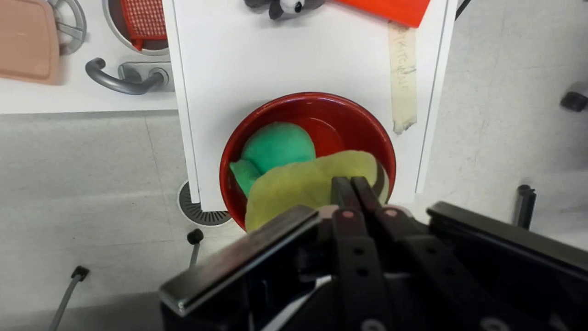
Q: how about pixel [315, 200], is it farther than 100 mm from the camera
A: yes
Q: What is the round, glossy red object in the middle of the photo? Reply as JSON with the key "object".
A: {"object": "bowl"}
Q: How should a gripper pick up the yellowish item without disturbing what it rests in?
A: Pinch its soft fabric gently and lift straight up, without pressing down on the rim around it.
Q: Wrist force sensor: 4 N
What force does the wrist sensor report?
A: 4 N
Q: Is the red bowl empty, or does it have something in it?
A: It has soft green and yellow items in it.
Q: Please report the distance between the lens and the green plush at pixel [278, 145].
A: 283 mm
